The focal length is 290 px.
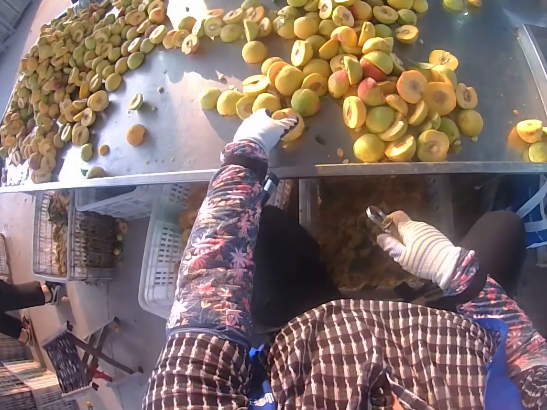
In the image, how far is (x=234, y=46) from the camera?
27.70 inches

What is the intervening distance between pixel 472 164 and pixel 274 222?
15.97 inches

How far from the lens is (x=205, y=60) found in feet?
2.346

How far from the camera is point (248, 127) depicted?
0.490 m

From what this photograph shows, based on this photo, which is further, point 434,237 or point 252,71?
point 252,71

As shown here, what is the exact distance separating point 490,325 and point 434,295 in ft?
0.571

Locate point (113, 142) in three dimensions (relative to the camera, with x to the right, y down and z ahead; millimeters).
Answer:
(-467, -173, 743)

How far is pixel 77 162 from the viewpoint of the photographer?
2.473ft

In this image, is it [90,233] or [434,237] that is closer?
[434,237]

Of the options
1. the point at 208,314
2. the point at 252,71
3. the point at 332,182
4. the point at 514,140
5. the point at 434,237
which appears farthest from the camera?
the point at 332,182

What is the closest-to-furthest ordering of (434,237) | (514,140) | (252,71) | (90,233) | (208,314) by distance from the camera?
(208,314) < (434,237) < (514,140) < (252,71) < (90,233)

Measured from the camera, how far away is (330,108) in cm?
58.1

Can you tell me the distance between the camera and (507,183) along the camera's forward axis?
0.660 m

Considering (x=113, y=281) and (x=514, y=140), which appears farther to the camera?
(x=113, y=281)

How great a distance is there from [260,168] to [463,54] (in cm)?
56.4

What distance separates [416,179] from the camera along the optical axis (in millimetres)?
810

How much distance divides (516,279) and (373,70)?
1.573ft

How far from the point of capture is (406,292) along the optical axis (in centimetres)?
51.2

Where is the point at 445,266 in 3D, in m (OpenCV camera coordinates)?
(0.229, 0.085, 0.339)

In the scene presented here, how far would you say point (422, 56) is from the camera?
54.0 cm

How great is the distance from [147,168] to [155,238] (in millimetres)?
232

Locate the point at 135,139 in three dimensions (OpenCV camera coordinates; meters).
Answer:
(-0.365, -0.167, 0.696)

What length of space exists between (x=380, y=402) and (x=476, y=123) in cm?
54.1
